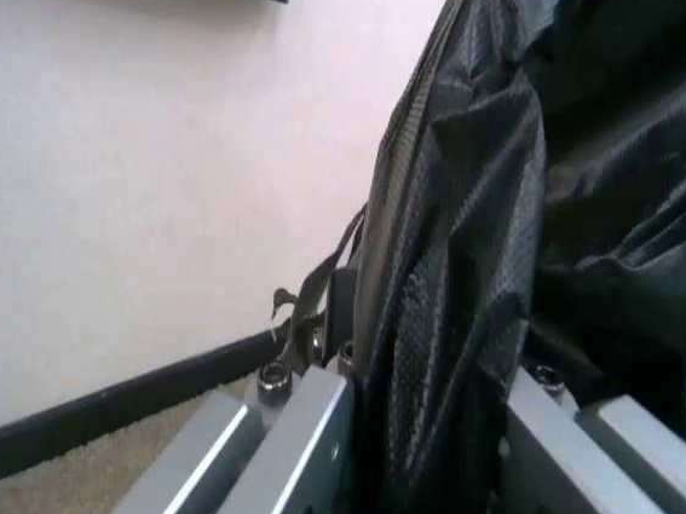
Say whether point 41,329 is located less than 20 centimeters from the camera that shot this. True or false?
false
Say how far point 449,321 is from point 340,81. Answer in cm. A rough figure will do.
47 centimeters
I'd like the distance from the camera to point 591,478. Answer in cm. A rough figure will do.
6 centimeters
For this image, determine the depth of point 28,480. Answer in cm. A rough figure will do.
42 centimeters
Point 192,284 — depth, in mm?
489 millimeters
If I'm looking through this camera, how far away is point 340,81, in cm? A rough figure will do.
51 centimeters
